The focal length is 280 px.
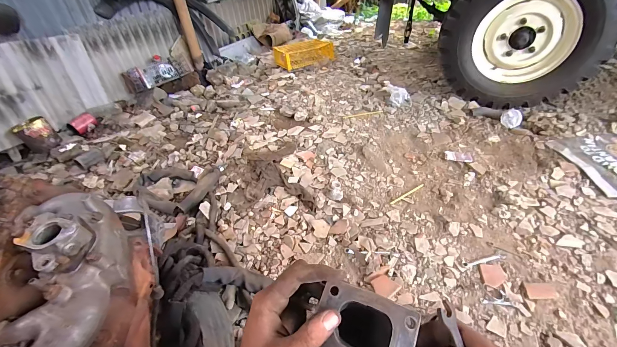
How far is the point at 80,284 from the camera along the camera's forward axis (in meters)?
0.406

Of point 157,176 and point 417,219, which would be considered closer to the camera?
point 417,219

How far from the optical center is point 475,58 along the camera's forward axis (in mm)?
1568

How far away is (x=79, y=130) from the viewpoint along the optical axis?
1718mm

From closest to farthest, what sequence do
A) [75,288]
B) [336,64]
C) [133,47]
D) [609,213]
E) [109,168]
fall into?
[75,288] → [609,213] → [109,168] → [133,47] → [336,64]

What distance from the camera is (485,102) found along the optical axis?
1.676 meters

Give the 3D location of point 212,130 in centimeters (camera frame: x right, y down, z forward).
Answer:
(-58.1, -25.9, 172.4)

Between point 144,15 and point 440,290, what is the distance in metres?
2.404

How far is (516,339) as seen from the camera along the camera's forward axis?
802 millimetres

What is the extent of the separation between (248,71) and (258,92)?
15.69 inches

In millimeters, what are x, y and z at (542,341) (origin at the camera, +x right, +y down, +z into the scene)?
(649, 468, 790)

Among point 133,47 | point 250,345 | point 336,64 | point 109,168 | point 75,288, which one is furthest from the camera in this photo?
point 336,64

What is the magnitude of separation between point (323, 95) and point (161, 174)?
1150 mm

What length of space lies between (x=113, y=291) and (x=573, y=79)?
203.2 cm

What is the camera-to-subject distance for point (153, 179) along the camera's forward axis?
4.526 feet

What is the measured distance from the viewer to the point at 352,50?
8.681ft

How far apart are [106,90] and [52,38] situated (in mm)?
392

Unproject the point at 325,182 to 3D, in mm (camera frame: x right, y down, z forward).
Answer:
(78, 43, 1323)

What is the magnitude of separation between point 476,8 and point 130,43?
211.8 cm

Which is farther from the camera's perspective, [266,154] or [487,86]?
[487,86]

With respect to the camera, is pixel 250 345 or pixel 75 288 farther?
pixel 75 288

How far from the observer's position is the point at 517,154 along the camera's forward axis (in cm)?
140.2

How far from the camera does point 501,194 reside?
119.7cm
